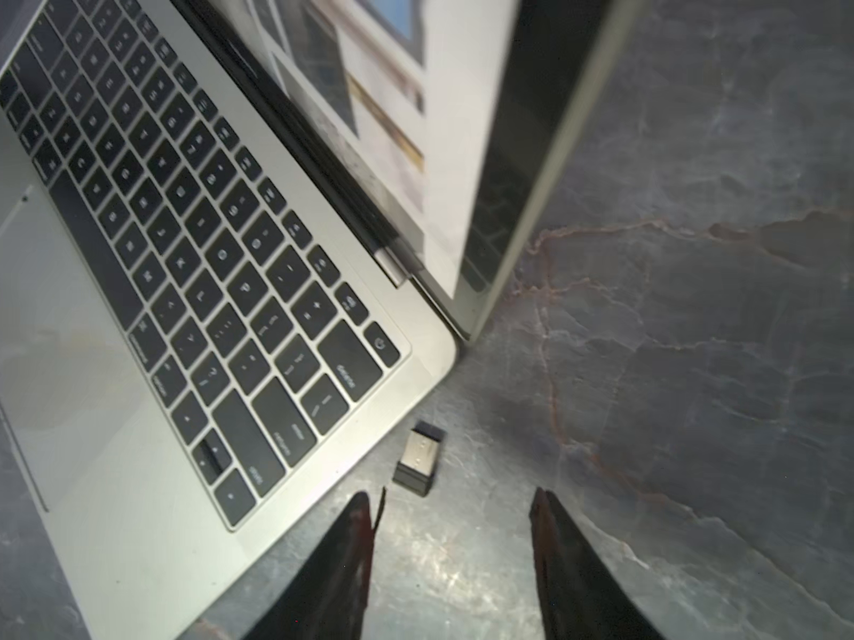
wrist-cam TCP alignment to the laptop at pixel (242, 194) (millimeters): 91 left, 61 up
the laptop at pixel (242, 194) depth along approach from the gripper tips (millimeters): 95
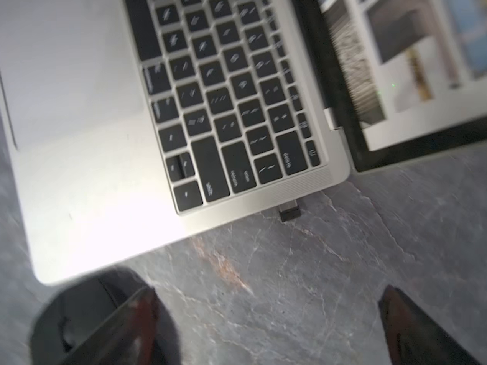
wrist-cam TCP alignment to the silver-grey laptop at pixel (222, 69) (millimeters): 33 left, 59 up
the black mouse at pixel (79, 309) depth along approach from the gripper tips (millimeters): 37
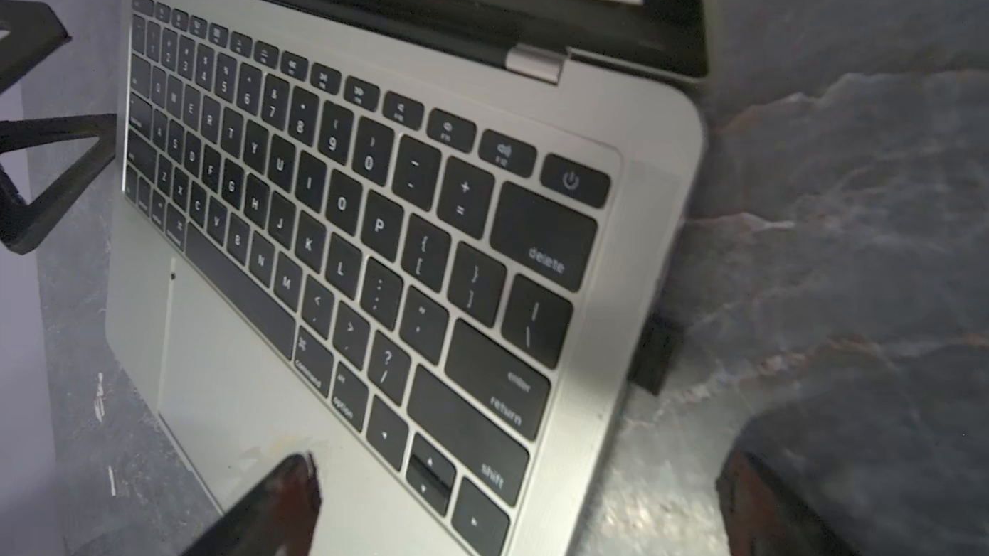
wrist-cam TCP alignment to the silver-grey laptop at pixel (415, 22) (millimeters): 30 left, 73 up
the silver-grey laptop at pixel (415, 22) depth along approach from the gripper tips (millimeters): 80
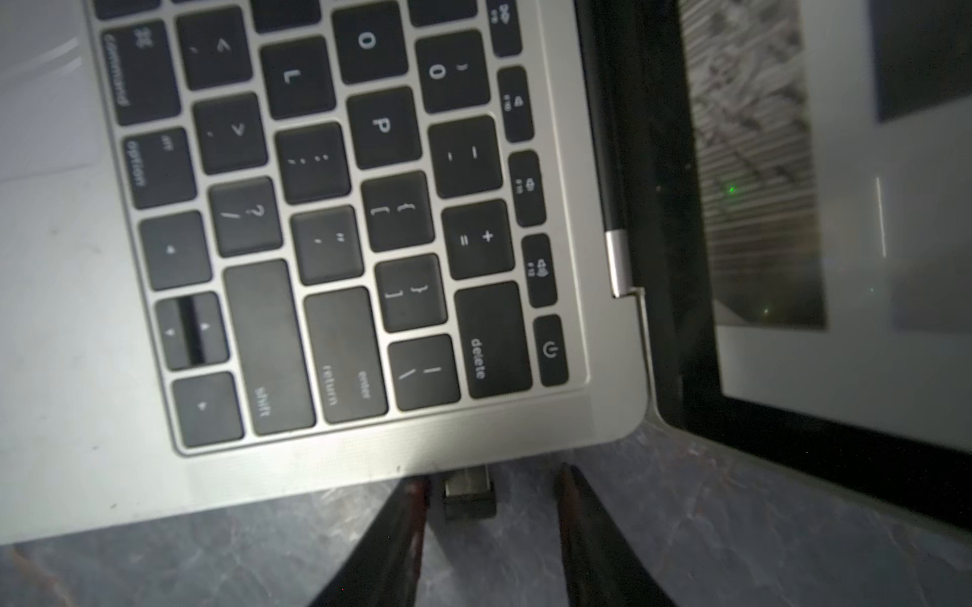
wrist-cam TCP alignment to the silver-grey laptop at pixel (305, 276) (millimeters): 46 left, 54 up
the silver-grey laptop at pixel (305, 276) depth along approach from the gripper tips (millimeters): 15
